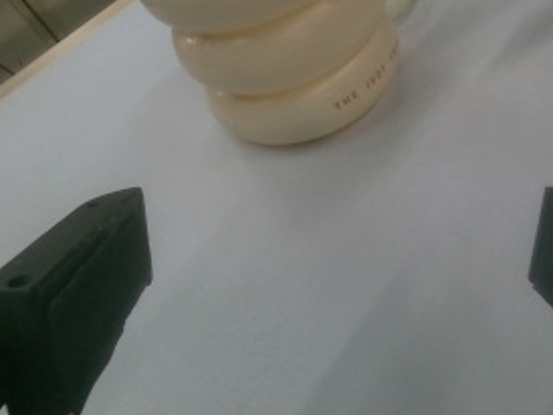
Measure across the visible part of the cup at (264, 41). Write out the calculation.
Physical size ~ 10.2 cm
Edge pixels: (172, 41), (396, 41)
Apparent size = 396 - 172 = 224 px
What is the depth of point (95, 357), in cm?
7.2
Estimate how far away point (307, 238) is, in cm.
18.1
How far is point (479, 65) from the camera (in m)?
0.211
